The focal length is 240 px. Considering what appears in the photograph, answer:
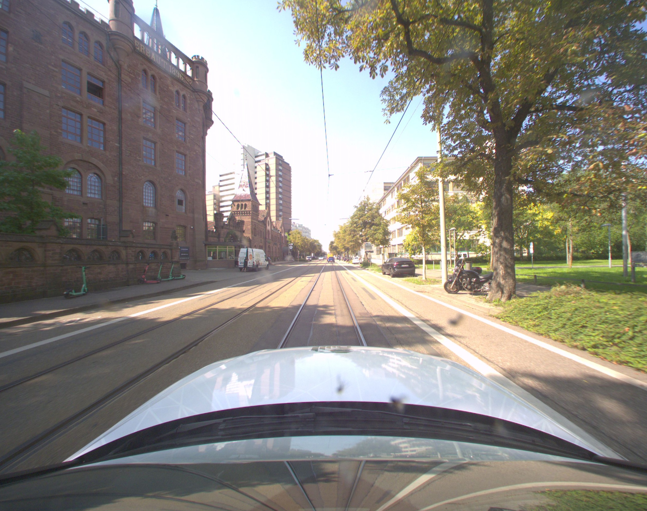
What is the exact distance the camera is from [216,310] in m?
7.09

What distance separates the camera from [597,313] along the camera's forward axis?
433 cm

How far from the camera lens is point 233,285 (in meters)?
13.9

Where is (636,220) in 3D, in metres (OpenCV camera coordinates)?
(31.09, -3.35, 24.40)

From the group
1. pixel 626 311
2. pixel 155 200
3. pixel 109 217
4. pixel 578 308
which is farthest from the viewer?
pixel 155 200

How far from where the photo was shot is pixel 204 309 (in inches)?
286

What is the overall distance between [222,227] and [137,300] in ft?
89.8

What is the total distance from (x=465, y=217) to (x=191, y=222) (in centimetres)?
3123

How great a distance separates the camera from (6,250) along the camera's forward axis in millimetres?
7857

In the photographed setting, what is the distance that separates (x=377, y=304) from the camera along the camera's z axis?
7.85 m

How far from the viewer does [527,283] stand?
1187 cm

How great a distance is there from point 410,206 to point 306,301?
9.86m

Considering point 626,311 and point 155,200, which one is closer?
point 626,311

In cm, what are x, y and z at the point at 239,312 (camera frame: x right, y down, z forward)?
(-251, 164, 683)

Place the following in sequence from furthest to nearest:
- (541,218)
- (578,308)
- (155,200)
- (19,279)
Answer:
(541,218)
(155,200)
(19,279)
(578,308)

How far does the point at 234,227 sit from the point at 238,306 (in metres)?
34.8

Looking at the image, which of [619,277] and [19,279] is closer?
[19,279]

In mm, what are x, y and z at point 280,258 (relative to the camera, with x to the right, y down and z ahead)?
(-13885, 1344, 70829)

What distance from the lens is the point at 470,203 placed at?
998 inches

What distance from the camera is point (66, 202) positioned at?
1758 cm

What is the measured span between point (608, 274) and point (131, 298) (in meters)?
24.2

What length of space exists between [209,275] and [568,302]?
22913 millimetres

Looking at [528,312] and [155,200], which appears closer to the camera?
[528,312]
